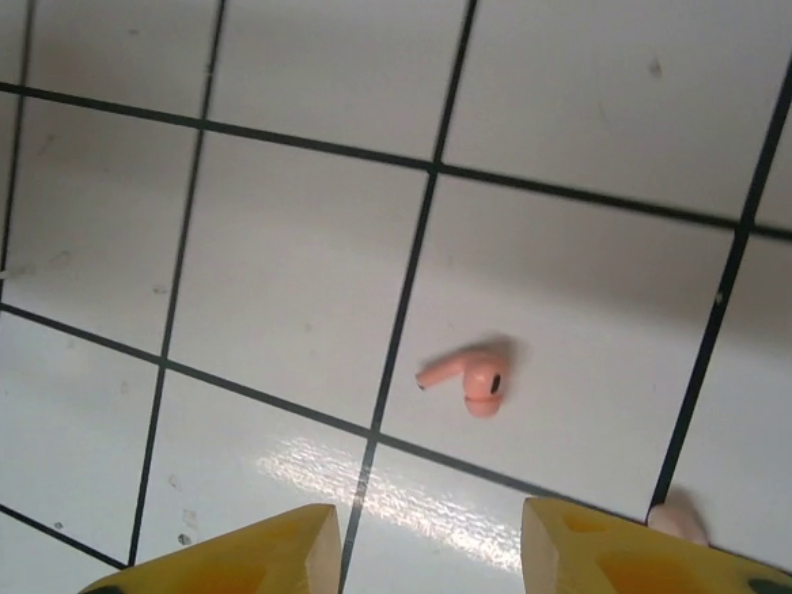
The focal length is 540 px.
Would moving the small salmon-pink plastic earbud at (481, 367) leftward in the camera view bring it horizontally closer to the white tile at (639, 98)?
no
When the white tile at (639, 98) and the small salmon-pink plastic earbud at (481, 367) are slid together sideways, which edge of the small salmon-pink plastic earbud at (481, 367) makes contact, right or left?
right
